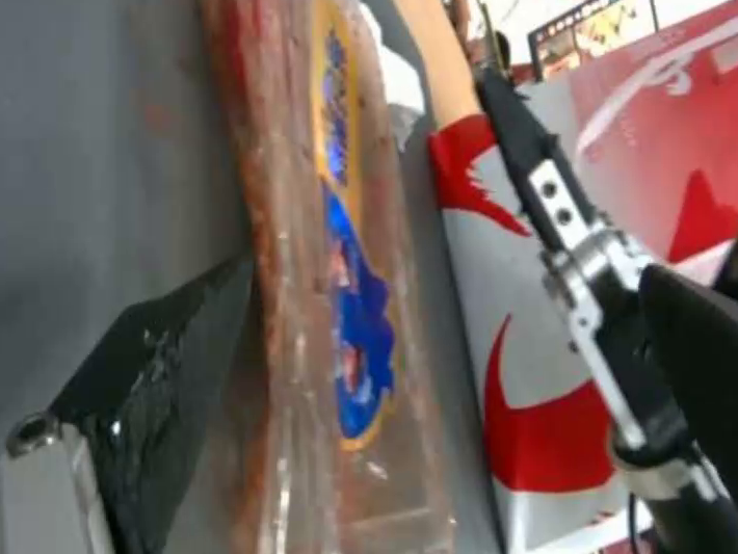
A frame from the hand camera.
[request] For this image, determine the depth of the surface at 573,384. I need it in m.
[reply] 0.342m
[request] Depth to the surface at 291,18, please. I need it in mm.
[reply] 167mm
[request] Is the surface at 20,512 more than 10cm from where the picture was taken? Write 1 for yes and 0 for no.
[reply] 0
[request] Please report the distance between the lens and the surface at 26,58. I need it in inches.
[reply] 5.0in
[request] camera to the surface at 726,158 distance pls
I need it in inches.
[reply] 11.4in
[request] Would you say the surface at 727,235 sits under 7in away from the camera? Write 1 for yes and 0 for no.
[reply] 0
